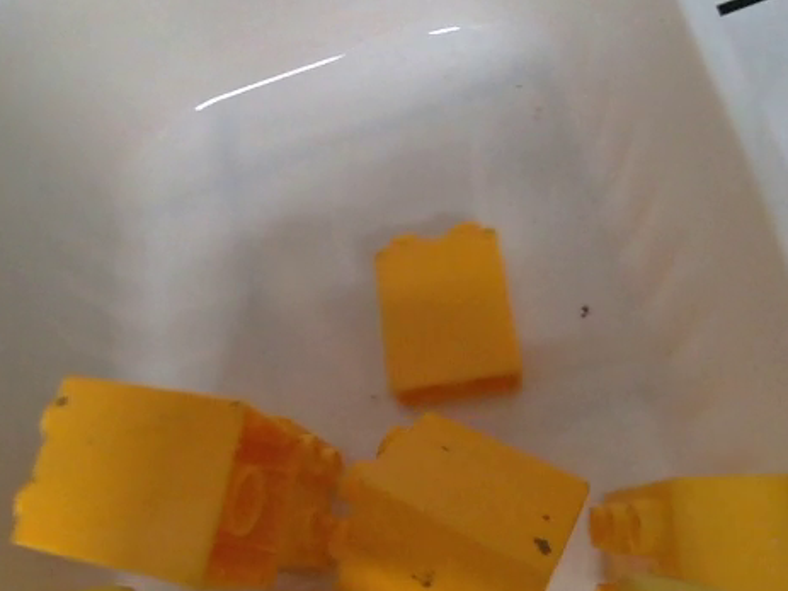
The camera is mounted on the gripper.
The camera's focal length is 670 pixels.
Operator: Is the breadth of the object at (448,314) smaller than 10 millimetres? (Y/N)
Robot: N.
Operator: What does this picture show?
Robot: Several yellow-orange toy building bricks lie in a smooth, whitish container.
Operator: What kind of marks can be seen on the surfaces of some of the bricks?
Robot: Some of them have small dark specks or smudges.
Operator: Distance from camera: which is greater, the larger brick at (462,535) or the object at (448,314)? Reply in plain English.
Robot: The object at (448,314) lies farther out.
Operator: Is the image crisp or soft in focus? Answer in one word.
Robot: Soft
